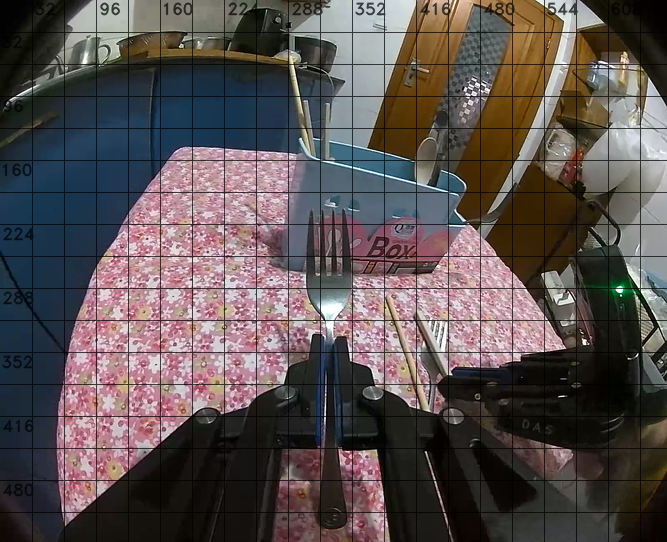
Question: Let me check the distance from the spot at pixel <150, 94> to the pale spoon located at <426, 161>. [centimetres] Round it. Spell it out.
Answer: fifty-one centimetres

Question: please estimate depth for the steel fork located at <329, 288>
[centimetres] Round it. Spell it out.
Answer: fourteen centimetres

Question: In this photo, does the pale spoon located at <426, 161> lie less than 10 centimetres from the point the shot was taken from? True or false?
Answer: false

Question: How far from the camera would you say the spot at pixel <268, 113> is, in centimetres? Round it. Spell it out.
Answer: seventy-six centimetres

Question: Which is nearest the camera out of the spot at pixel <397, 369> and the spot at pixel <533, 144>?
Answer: the spot at pixel <397, 369>

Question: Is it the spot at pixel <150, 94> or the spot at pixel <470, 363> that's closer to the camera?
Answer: the spot at pixel <470, 363>

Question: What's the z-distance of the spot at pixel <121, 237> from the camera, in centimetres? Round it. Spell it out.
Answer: nineteen centimetres

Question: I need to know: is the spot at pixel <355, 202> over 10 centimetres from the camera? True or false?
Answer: true

